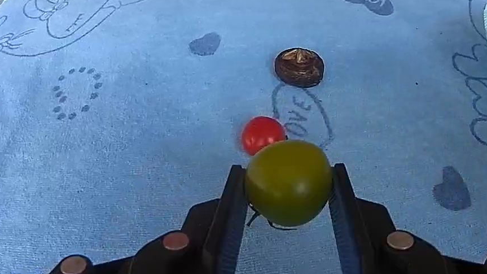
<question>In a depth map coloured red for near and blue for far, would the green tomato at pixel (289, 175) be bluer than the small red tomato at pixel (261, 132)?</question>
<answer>No.</answer>
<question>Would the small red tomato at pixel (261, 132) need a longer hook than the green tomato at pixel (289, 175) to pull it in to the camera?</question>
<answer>Yes.</answer>
